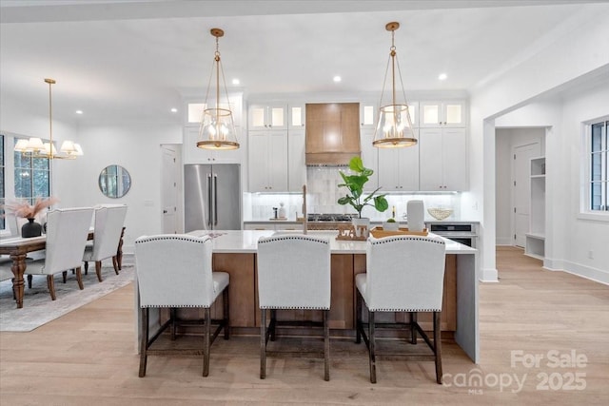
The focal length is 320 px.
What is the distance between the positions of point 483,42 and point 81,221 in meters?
5.22

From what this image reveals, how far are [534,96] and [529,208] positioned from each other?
4.40m

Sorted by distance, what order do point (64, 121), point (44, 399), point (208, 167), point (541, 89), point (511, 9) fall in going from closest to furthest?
point (44, 399) → point (511, 9) → point (541, 89) → point (208, 167) → point (64, 121)

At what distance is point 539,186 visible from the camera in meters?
6.84

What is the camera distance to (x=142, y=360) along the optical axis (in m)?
2.32

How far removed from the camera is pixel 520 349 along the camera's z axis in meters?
2.68

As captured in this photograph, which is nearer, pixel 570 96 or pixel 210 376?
pixel 210 376

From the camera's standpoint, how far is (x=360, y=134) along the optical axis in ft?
17.1

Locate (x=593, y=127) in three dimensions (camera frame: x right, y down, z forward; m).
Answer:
(4.48, -1.17, 5.02)

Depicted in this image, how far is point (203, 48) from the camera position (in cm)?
357

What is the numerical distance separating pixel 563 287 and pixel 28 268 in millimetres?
6936

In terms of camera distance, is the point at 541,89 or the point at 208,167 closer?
the point at 541,89

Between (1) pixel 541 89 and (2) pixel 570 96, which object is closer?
(1) pixel 541 89

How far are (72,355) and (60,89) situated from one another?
4240mm

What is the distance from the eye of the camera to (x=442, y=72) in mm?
4336

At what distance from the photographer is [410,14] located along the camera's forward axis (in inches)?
115

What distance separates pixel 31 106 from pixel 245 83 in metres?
4.16

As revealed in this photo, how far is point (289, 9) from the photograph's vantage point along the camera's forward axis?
6.69 ft

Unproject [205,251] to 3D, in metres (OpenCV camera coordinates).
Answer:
(-0.70, 0.34, 2.27)

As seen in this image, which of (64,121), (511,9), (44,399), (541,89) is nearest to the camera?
(44,399)

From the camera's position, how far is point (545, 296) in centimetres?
405

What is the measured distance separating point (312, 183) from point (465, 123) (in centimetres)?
263

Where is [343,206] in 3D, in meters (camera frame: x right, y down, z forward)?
(0.67, 0.06, 5.49)
